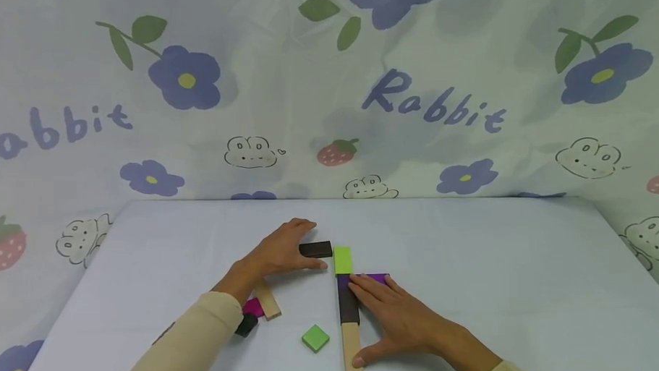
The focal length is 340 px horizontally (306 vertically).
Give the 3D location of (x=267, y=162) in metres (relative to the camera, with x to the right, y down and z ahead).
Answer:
(-0.116, -0.048, 0.625)

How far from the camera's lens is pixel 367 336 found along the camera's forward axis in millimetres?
512

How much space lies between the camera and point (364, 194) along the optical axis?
2.378 feet

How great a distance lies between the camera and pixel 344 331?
51.6 cm

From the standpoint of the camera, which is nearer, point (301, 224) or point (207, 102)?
point (207, 102)

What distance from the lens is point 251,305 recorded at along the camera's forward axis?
1.730ft

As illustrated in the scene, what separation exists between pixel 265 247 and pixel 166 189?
0.950 ft

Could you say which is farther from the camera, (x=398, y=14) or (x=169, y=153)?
(x=169, y=153)

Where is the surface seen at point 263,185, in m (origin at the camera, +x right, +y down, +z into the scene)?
(-0.134, 0.000, 0.687)

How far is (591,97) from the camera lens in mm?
549

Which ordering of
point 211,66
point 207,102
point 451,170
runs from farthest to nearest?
point 451,170 → point 207,102 → point 211,66

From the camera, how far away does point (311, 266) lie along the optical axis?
562mm

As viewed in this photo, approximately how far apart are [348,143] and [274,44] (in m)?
0.225

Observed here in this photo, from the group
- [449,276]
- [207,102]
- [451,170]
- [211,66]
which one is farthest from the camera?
[451,170]

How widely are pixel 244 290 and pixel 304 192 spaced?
0.301 m

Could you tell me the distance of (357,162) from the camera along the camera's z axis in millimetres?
642

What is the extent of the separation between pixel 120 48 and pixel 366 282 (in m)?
0.518

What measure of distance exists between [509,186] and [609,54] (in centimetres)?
31.0

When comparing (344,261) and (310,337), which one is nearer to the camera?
(310,337)

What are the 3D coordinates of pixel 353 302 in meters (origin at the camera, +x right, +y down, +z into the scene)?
(0.038, 0.210, 0.542)

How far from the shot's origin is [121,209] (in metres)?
0.692

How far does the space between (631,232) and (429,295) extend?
1.483 ft

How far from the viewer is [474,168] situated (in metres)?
0.670
